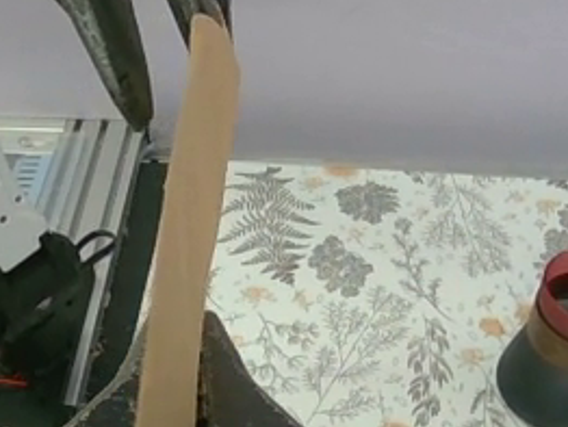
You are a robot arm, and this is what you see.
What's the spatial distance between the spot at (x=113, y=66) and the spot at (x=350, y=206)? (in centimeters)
69.7 centimeters.
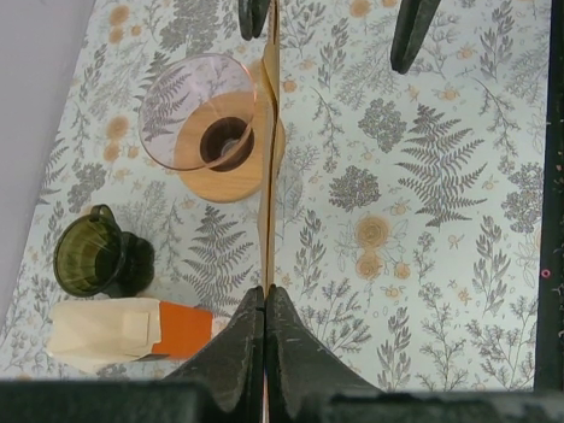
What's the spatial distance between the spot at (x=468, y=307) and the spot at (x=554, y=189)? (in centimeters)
16.1 centimeters.
